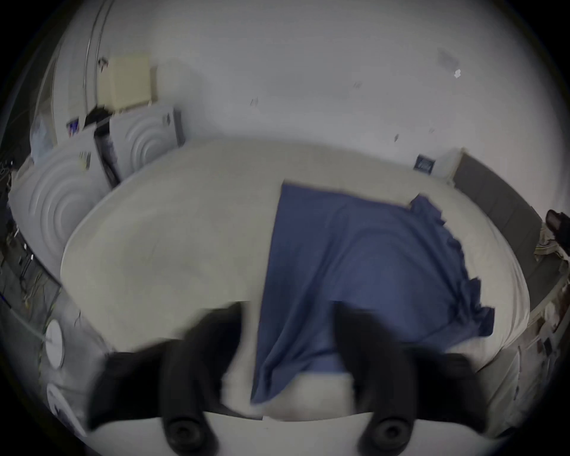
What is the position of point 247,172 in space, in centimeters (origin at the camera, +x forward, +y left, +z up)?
(56.5, 13.2, 19.8)

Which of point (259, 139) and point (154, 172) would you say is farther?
point (259, 139)

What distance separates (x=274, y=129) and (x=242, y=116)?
246 millimetres

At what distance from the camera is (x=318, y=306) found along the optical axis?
249 millimetres

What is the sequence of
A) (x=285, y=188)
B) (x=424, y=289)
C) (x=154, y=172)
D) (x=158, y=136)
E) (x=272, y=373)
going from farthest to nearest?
1. (x=158, y=136)
2. (x=154, y=172)
3. (x=285, y=188)
4. (x=424, y=289)
5. (x=272, y=373)

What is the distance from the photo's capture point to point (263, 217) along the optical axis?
1.304 feet

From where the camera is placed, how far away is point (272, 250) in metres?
0.327

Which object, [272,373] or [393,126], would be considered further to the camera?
[393,126]

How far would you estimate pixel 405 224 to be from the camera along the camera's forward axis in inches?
16.86

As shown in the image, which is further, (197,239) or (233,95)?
(233,95)

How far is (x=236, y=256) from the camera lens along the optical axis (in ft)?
1.018

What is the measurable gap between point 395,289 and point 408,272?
2.64 inches

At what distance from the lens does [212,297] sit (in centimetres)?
24.5

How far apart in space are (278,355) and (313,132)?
45.77 inches

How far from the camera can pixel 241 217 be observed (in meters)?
0.390

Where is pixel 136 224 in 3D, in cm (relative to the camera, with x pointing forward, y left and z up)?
(34.3, 40.6, 1.0)

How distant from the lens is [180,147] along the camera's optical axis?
818 mm

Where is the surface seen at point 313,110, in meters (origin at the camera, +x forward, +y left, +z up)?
(0.901, -0.181, 0.751)

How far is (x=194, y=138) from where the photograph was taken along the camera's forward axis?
1.114 m

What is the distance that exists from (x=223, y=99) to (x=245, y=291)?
1.245 metres

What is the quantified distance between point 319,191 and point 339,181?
123 millimetres

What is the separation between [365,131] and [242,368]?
4.152 ft

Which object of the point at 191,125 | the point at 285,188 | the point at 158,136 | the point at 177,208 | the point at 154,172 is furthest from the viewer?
the point at 191,125
